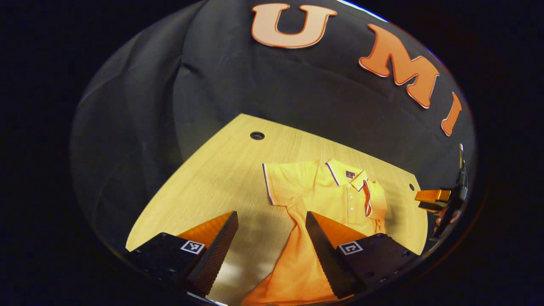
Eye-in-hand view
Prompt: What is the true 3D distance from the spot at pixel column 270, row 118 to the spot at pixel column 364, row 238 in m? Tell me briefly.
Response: The distance is about 0.599 m.

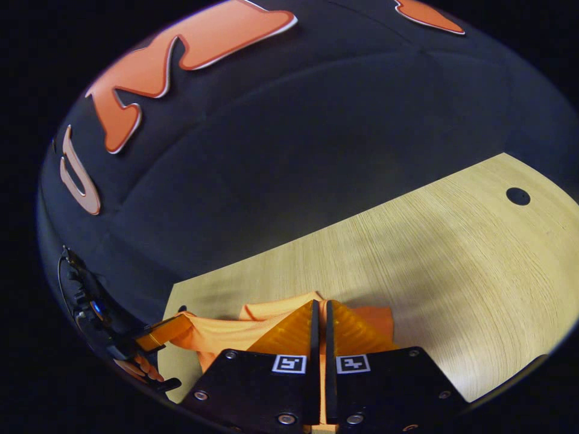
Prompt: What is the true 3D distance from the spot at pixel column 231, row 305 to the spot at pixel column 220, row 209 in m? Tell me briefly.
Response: The distance is about 0.208 m.

